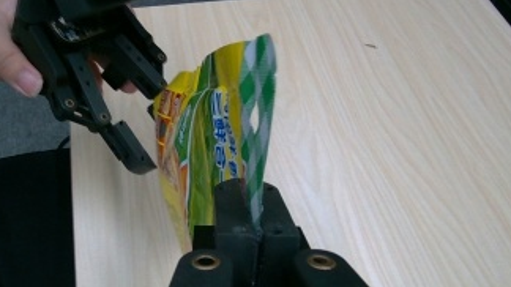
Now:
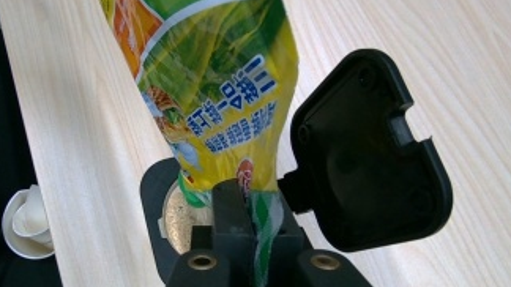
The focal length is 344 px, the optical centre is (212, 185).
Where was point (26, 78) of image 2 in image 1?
[85, 229]
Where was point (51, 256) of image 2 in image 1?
out of view
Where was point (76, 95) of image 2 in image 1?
[128, 253]
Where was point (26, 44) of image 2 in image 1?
[90, 196]
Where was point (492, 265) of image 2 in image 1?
out of view
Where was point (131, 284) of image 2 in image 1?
out of view
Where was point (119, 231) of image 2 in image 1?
out of view
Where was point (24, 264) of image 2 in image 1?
out of view
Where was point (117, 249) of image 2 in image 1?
out of view
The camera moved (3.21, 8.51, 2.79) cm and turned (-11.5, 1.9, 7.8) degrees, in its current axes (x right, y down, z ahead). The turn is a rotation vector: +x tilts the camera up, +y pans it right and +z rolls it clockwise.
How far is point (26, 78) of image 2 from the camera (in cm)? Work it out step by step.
Same point in image 1: (85, 229)
Lens distortion: small
Corrected for the turn = (85, 229) rotated by (11.5, -1.9, -7.8) degrees = (76, 178)
Shift in y = 178 - 78 = 100 px
Pixels from centre = 178 - 185 = -7 px
Depth = (focal length × move down - pixels from centre × move ahead) / shift = (344 × 8.51 - (-7) × 2.79) / 100 = (2927.44 - (-19.53)) / 100 = 2946.97 / 100 = 29.5 cm
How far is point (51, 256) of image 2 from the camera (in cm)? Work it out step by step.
Same point in image 1: out of view, so can't triangulate
Estimated depth ≈ 39.3 cm
